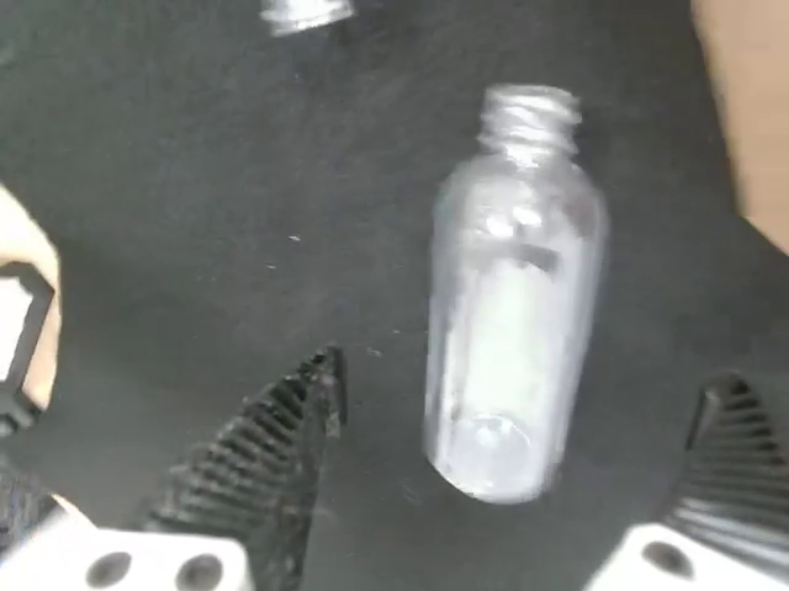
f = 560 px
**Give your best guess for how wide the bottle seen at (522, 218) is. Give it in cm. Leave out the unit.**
5

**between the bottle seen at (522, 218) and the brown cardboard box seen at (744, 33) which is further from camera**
bottle

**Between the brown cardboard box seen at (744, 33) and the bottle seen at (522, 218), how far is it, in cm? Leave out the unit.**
7

